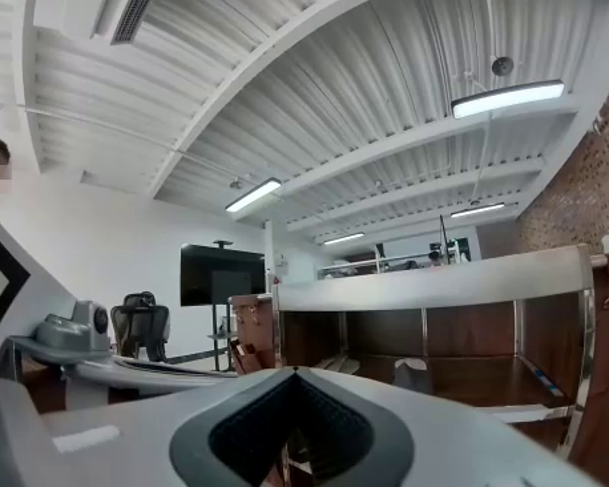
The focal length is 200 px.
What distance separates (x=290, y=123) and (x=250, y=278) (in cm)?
199.0

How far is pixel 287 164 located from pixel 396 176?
72.64 inches

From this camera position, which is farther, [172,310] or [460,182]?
[460,182]

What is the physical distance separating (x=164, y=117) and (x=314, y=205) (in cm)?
304.7

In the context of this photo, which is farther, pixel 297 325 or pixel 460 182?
pixel 460 182

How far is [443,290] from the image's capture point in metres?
0.32

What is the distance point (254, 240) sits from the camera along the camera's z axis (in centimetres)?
440.5

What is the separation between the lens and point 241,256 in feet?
8.55

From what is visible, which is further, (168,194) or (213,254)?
(168,194)

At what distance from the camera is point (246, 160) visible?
262.1cm

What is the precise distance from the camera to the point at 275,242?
178.44 inches

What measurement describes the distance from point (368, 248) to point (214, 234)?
12.000ft

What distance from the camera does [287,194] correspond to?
10.723ft

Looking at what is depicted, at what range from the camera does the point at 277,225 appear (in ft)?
15.49

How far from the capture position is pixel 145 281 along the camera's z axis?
2.42 metres

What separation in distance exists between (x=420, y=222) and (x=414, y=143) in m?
2.78

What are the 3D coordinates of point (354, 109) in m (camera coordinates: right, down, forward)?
(0.531, -1.439, 1.953)

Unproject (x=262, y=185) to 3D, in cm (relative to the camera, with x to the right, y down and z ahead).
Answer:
(-53.7, -75.8, 255.5)

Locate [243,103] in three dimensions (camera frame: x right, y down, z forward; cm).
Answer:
(-57.9, -140.2, 176.1)

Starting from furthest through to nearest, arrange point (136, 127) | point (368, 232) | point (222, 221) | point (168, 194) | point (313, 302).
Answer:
point (368, 232)
point (222, 221)
point (168, 194)
point (136, 127)
point (313, 302)

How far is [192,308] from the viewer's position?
288.6 centimetres

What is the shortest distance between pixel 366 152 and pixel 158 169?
9.236 ft

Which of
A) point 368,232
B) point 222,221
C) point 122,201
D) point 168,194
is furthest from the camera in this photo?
point 368,232
